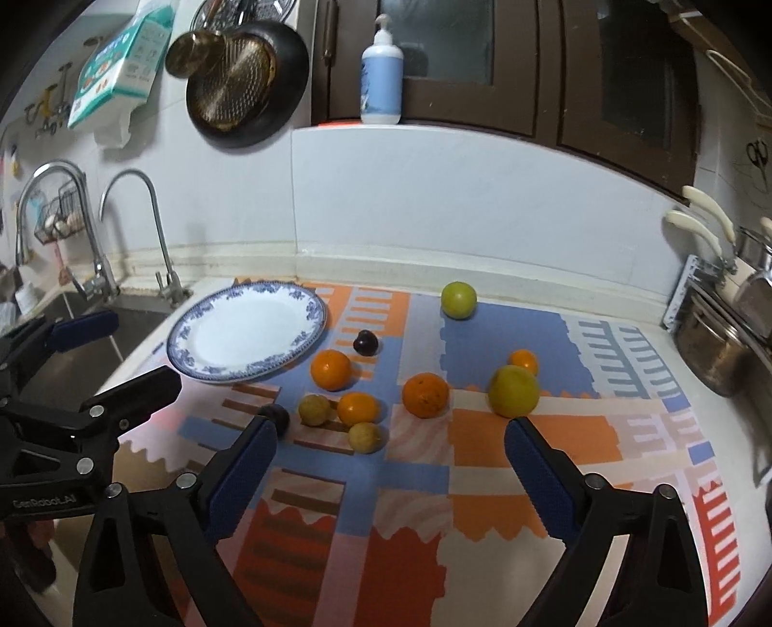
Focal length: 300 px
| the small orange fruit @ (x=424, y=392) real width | 4.0 cm. |
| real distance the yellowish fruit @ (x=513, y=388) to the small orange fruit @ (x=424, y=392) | 7.8 cm. |
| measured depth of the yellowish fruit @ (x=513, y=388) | 24.0 cm. |
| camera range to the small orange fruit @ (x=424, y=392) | 24.5 cm. |
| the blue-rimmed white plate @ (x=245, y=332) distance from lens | 34.9 cm. |
